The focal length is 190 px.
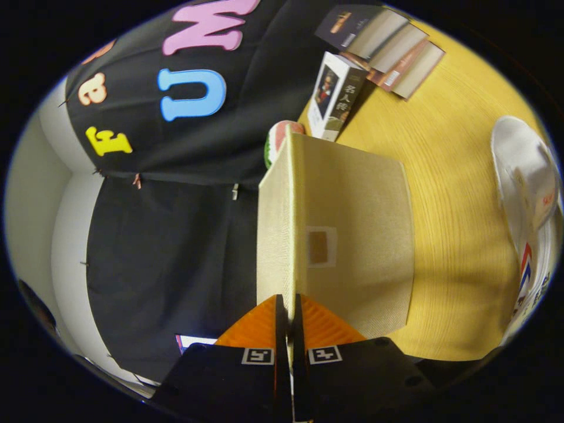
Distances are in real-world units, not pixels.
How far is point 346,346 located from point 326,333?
2.0 cm

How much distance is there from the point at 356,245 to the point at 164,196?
134.6 centimetres

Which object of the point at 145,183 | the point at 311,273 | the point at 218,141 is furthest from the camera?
the point at 145,183

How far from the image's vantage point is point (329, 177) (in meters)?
0.166

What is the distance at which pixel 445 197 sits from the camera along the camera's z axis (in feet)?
0.544

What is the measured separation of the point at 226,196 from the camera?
48.36 inches

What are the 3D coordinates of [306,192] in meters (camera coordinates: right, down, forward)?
(0.020, -0.017, 0.154)

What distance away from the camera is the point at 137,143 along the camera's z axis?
2.756ft

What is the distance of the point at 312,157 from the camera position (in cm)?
16.2

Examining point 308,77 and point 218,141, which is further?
point 218,141

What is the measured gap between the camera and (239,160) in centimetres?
107.7

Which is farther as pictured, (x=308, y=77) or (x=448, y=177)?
(x=308, y=77)

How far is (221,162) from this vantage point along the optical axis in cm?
109.2

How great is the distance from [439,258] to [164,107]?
1.076 meters

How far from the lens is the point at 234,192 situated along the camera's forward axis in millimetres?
1236

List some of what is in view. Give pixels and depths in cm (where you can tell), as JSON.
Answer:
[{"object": "shoe", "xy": [528, 194]}, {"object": "storage box lid", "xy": [318, 235], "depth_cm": 15.2}, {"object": "desk", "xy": [452, 235], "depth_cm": 15.2}, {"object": "boxed book", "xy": [337, 97], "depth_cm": 28.8}]

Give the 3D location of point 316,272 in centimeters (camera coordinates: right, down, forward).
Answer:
(2.8, 5.6, 14.6)

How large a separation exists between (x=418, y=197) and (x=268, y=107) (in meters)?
0.753
